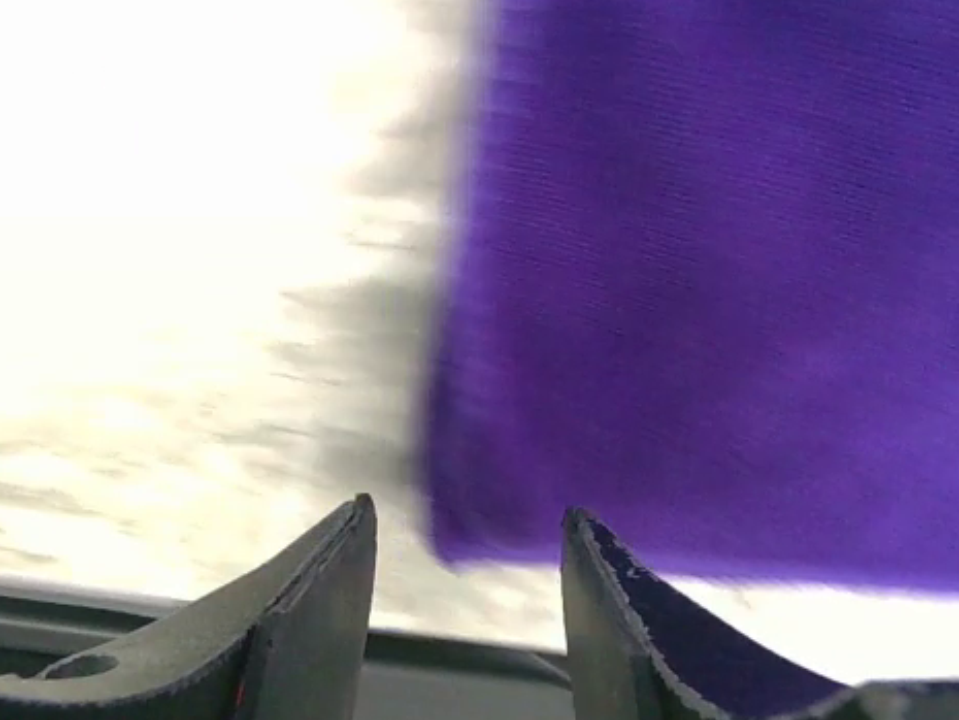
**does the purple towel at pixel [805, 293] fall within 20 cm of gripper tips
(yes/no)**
yes

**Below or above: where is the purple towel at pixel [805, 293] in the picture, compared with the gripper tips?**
above

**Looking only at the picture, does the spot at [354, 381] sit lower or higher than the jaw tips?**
higher

